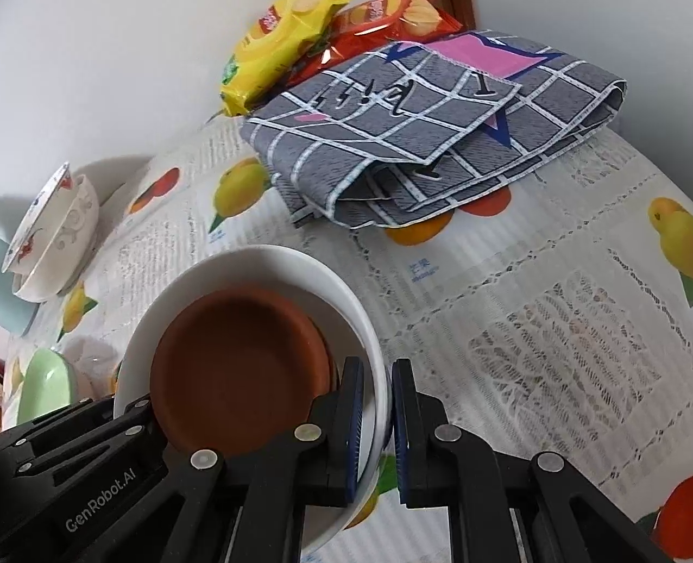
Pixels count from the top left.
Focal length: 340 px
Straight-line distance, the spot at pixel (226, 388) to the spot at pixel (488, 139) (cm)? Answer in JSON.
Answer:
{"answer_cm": 20.3}
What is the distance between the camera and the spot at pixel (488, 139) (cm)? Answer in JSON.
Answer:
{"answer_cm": 18.8}
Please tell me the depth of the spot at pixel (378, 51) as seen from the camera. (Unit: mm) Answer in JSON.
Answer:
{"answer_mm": 239}
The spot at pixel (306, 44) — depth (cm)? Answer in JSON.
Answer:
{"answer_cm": 27.7}
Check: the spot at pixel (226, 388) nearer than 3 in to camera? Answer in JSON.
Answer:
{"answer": false}
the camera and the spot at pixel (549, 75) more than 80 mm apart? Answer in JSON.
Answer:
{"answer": true}
